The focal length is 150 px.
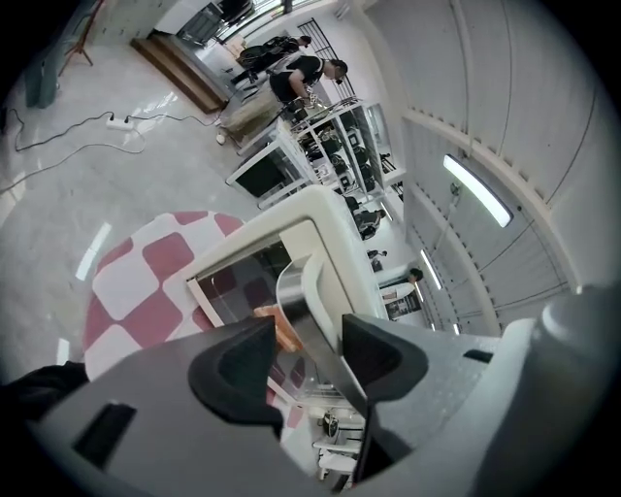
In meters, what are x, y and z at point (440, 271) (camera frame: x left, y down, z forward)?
(-3.913, 0.766, 3.436)

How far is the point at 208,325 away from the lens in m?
0.209

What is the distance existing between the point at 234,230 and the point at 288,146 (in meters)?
1.234

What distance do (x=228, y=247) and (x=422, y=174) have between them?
13.126 ft

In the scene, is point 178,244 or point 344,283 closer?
point 344,283

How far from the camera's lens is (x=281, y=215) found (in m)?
0.112

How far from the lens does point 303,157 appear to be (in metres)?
1.600

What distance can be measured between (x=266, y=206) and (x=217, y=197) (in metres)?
0.752

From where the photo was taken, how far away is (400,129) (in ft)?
7.018

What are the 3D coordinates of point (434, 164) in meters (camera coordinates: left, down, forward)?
(-2.400, -1.552, 2.051)

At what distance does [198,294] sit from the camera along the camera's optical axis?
188 millimetres

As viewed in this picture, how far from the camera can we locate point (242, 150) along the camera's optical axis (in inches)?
66.42

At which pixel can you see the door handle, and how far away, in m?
[300, 291], 0.080 m

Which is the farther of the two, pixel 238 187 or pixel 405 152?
pixel 405 152

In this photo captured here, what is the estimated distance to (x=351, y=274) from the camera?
4.34 inches

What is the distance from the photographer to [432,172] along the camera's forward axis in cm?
222.6

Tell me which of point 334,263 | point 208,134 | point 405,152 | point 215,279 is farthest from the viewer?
point 405,152

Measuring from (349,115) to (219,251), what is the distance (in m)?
2.513
